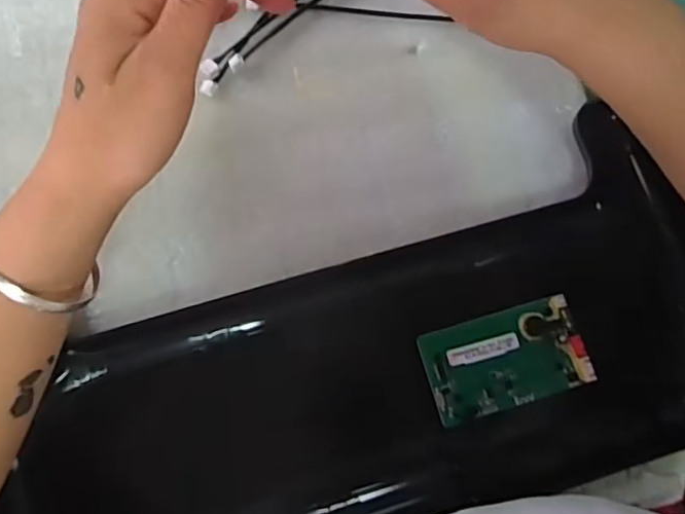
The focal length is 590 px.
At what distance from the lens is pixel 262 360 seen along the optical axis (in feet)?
1.565

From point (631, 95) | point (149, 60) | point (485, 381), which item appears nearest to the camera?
point (149, 60)

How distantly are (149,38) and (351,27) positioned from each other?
277 millimetres

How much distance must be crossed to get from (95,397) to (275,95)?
25.0 cm

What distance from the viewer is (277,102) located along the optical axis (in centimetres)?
43.7

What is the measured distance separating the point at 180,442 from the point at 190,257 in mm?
142

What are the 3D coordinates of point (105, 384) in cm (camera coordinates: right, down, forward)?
(-16.6, 8.8, 41.9)

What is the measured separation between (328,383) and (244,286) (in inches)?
4.74

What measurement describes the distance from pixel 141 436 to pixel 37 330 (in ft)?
0.647

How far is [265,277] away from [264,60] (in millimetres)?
167

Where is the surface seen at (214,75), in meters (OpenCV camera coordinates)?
(-0.097, -0.138, 0.434)

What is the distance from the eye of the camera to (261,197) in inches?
16.61

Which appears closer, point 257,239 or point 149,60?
point 149,60

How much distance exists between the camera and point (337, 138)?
43.7 cm

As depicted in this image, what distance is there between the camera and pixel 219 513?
45.4 cm

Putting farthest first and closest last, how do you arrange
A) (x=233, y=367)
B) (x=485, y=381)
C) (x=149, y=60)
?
(x=233, y=367), (x=485, y=381), (x=149, y=60)

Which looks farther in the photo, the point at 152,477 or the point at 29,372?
the point at 152,477

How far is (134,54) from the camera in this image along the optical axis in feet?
0.690

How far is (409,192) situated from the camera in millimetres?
434

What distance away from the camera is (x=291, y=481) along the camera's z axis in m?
0.473

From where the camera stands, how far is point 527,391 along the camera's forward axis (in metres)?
0.402

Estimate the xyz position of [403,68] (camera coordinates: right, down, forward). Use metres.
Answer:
(0.048, -0.148, 0.449)

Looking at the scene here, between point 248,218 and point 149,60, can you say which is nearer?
point 149,60
